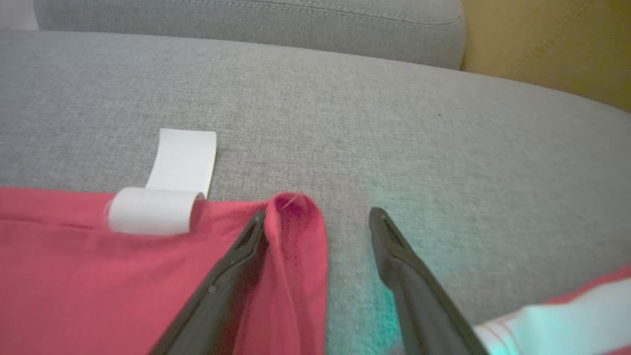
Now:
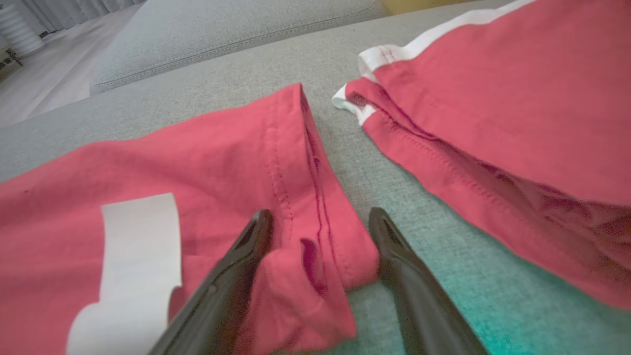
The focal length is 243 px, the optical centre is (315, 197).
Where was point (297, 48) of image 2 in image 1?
[352, 127]
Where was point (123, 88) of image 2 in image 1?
[54, 75]
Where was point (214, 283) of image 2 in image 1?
on the gripper
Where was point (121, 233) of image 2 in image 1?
moved
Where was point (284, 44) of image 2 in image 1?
[333, 99]
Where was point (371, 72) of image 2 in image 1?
out of view
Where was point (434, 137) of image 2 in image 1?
out of view
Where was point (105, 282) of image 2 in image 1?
moved
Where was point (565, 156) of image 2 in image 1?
out of view
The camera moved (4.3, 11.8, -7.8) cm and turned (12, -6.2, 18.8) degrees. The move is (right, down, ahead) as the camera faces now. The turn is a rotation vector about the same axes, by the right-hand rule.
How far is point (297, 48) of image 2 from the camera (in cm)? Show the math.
Match in image 1: (352, 127)
Lens distortion: small
With the camera's turn undone = (352, 127) rotated by (-12, 6.2, -18.8) degrees = (361, 166)
Parallax in y = 166 − 48 = 118 px
Pixels from centre = 166 − 197 = -31 px
Depth = (focal length × move down − pixels from centre × move ahead) / parallax = (243 × 11.8 − (-31) × (-7.8)) / 118 = (2867.4 − 241.8) / 118 = 2625.6 / 118 = 22.3 cm
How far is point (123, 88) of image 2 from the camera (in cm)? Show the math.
Match in image 1: (54, 75)
Lens distortion: too large to triangulate
Estimated depth ≈ 23.6 cm
